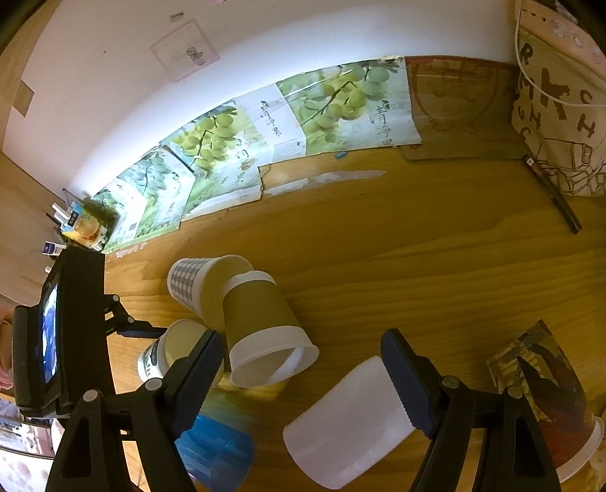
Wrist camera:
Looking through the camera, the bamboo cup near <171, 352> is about 176 millimetres away.
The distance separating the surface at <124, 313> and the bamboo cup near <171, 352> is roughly 69 millimetres.
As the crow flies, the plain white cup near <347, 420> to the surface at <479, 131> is 349 millimetres.
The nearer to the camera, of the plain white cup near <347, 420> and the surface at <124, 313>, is the plain white cup near <347, 420>.
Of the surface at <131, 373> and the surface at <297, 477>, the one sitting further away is the surface at <131, 373>.
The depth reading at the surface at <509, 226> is 177 millimetres.
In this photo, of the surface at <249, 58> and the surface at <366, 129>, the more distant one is the surface at <366, 129>.
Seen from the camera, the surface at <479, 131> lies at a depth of 235 millimetres.
